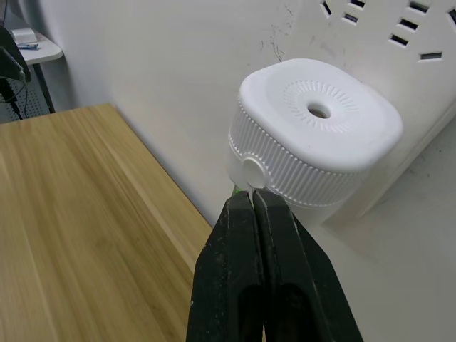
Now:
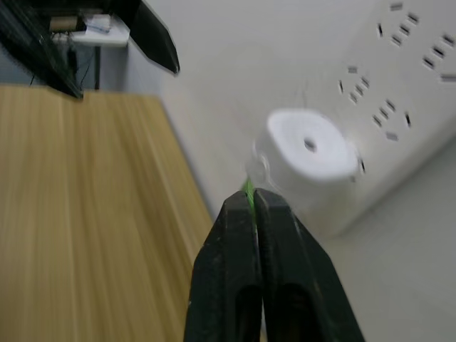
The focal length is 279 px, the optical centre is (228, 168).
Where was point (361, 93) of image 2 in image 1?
[362, 5]
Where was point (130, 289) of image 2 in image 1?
[139, 333]
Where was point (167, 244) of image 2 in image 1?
[166, 264]
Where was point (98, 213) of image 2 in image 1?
[77, 256]
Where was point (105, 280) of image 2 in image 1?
[106, 333]
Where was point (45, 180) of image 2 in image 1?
[2, 238]
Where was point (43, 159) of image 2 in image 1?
out of view
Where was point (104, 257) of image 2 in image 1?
[97, 306]
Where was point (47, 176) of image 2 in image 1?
[3, 232]
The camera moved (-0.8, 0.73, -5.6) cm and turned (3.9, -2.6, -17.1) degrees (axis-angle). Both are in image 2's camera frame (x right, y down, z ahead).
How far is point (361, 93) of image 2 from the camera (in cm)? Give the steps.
In image 1: (362, 5)
Lens distortion: small
Without the rotation = (362, 5) rotated by (-3.9, 2.6, 17.1) degrees = (413, 73)
Parallax in x = 413 − 361 = 52 px
Pixels from centre = 413 − 228 = 185 px
Depth = (focal length × move right − pixels from centre × move ahead) ÷ parallax = (279 × (-0.8) − 185 × (-5.6)) ÷ 52 = (-223.2 − (-1036)) ÷ 52 = 812.8 ÷ 52 = 15.6 cm
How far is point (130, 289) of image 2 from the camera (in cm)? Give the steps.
In image 1: (139, 333)
Lens distortion: small
Without the rotation = (139, 333) rotated by (-3.9, 2.6, 17.1) degrees = (101, 323)
Parallax in y = 323 − 289 = 34 px
Pixels from centre = 323 − 168 = 155 px
Depth = (focal length × move down − pixels from centre × move ahead) ÷ parallax = (279 × 0.73 − 155 × (-5.6)) ÷ 34 = (203.67 − (-868)) ÷ 34 = 1071.67 ÷ 34 = 31.5 cm
